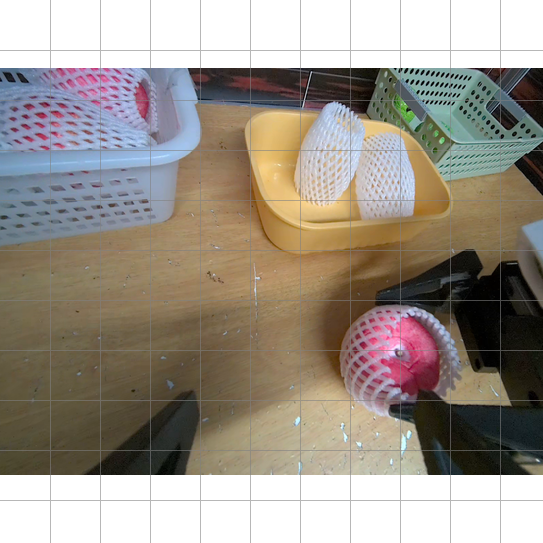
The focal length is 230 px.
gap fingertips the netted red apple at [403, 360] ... 9.4 centimetres
